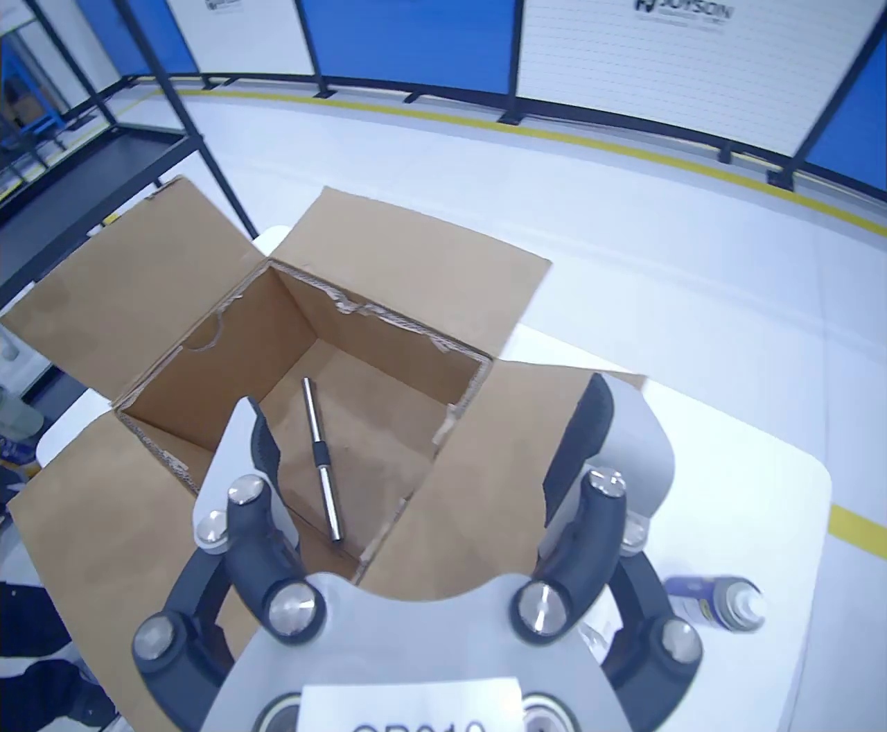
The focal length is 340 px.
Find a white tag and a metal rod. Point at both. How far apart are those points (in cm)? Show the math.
White tag: pixel (488, 705), depth ≈ 4.9 cm
Metal rod: pixel (321, 453), depth ≈ 41.9 cm
Difference in the image plane ≈ 16.1 cm
Depth difference = 41.9 − 4.9 = 37.0 cm
Total distance = √(difference in the image plane² + depth difference²) = √(16.1² + 37.0²) = 40.4 cm
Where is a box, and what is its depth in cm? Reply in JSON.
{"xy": [398, 308], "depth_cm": 34.1}
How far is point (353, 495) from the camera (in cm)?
39.9
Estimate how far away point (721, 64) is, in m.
1.376
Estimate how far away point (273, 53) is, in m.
2.404
